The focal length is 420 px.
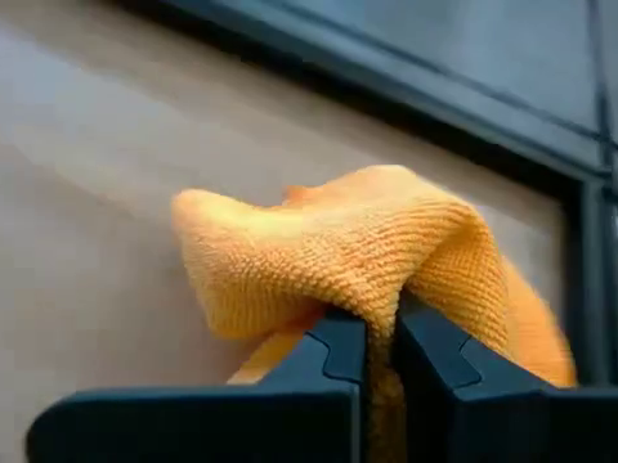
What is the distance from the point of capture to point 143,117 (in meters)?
0.24

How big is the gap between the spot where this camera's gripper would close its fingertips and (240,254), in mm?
40

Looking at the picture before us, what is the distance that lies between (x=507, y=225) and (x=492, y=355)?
0.660 ft

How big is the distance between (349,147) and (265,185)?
0.06 meters

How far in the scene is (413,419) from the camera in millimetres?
71

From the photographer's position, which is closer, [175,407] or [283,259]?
[175,407]

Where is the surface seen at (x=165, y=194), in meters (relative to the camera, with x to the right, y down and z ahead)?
(-0.070, -0.018, 0.210)

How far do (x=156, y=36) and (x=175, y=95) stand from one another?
0.06 meters

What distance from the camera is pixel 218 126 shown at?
0.804 ft

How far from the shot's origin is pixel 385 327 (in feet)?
0.28

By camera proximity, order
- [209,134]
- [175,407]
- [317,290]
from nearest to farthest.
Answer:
[175,407] → [317,290] → [209,134]

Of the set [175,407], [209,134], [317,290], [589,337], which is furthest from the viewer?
[209,134]

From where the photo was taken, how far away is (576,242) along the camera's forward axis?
0.753 feet

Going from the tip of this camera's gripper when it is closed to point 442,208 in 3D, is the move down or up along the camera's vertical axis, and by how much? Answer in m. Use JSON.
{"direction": "up", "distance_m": 0.025}

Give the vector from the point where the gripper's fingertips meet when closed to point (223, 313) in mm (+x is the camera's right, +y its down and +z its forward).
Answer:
(-44, 4, 13)

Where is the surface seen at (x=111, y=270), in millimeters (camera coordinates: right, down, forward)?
(-83, 17, 182)

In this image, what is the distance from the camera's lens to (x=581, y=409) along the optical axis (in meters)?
0.03

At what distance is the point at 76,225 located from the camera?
19.1 cm

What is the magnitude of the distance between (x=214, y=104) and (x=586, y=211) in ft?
0.77

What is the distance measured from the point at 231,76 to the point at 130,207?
0.389 ft

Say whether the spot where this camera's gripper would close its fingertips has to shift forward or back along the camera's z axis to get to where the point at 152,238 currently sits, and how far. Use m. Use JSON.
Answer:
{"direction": "forward", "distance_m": 0.087}

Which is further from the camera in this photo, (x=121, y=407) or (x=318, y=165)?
(x=318, y=165)

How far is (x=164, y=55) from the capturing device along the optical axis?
27.2cm

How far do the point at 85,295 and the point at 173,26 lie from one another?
20.0 cm

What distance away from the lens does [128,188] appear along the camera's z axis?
0.21 meters

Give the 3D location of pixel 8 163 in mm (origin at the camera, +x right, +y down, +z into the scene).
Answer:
(-139, -31, 204)
